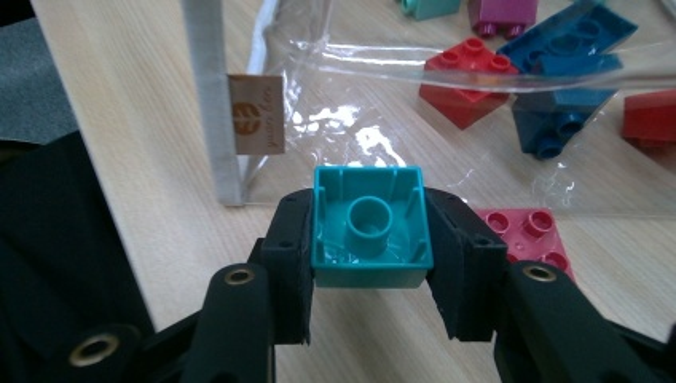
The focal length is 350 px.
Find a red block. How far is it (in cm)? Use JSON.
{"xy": [649, 130], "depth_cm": 14.5}
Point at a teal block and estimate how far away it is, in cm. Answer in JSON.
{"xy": [372, 248], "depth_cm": 9.2}
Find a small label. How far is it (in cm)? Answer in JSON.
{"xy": [257, 96], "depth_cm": 11.8}
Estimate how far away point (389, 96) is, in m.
0.18
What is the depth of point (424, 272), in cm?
8.6
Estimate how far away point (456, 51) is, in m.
0.16
